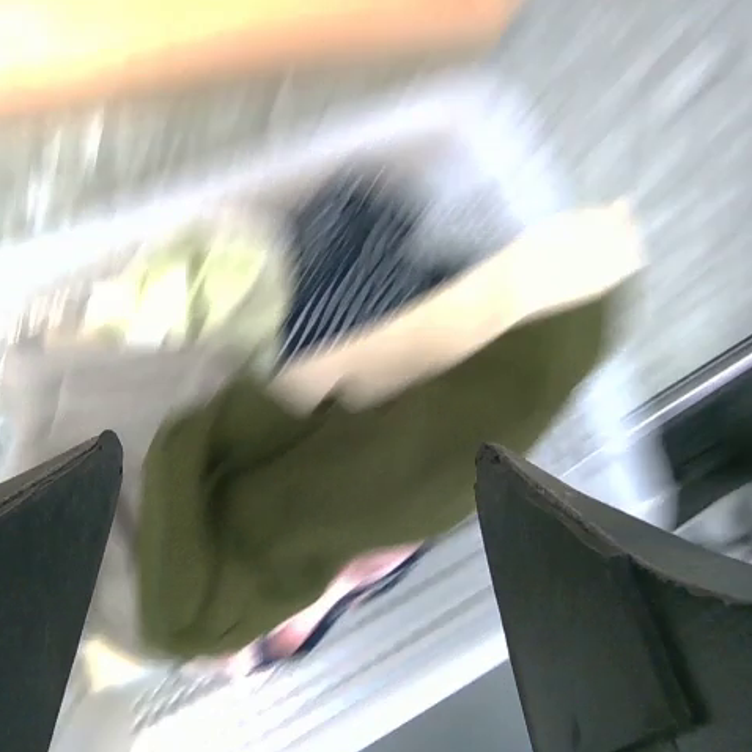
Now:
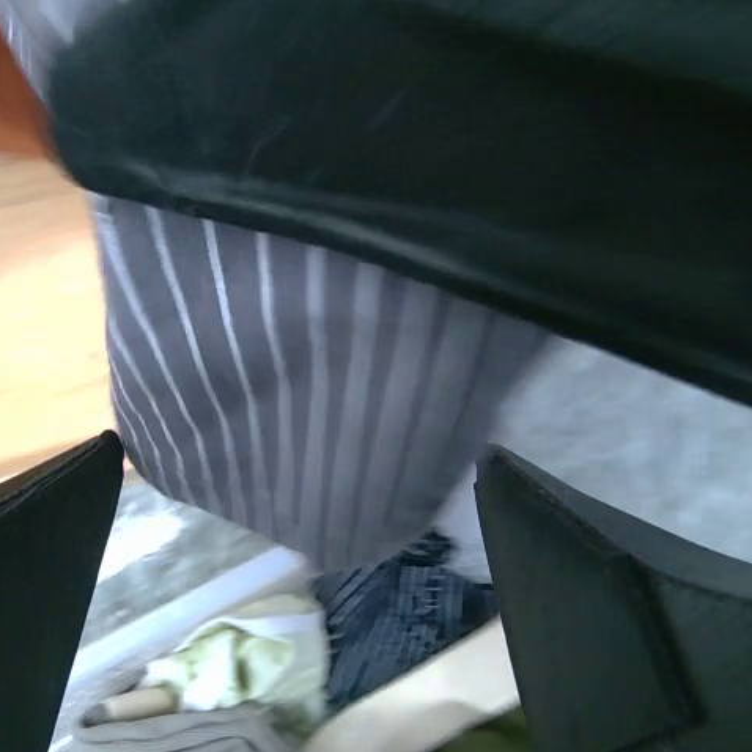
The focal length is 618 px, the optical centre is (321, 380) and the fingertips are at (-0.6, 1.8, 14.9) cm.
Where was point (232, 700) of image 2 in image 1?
[182, 334]
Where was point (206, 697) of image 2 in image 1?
[154, 331]
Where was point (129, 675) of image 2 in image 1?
[73, 297]
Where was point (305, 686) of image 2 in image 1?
[263, 326]
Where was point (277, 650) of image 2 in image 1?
[238, 275]
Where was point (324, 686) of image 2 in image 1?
[284, 325]
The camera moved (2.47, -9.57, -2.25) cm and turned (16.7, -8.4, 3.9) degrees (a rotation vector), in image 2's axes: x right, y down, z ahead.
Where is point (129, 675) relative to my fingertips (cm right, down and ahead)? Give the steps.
Match in image 1: (73, 297)
Lens distortion: small
Without the rotation = (73, 297) rotated by (-16.7, 8.4, -3.9) degrees = (173, 492)
Shift in y = 492 - 675 = -183 px
Pixels from centre = 492 - 380 = 112 px
Depth = (focal length * move down - pixels from centre * move ahead) / shift = (618 * (-9.57) - 112 * (-2.25)) / (-183) = (-5914.26 - (-252)) / (-183) = -5662.26 / (-183) = 30.9 cm
Right of the camera ≈ -9.7 cm
Down from the camera ≈ 14.9 cm
From the fingertips = (right, down, depth) - fingertips = (-9.7, 14.9, 30.9) - (-0.6, 1.8, 14.9) = (-9.1, 13.1, 16.0) cm
Between the fingers? no
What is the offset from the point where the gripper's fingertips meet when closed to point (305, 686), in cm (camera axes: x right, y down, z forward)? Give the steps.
Match in image 1: (263, 326)
Lens distortion: small
Without the rotation = (263, 326) rotated by (-16.7, 8.4, -3.9) degrees = (357, 509)
Shift in y = 509 - 686 = -177 px
Pixels from centre = 509 - 380 = 129 px
Depth = (focal length * move down - pixels from centre * move ahead) / shift = (618 * (-9.57) - 129 * (-2.25)) / (-177) = (-5914.26 - (-290.25)) / (-177) = -5624.01 / (-177) = 31.8 cm
Right of the camera ≈ -0.8 cm
Down from the camera ≈ 15.9 cm
From the fingertips = (right, down, depth) - fingertips = (-0.8, 15.9, 31.8) - (-0.6, 1.8, 14.9) = (-0.2, 14.1, 16.9) cm
Between the fingers? no
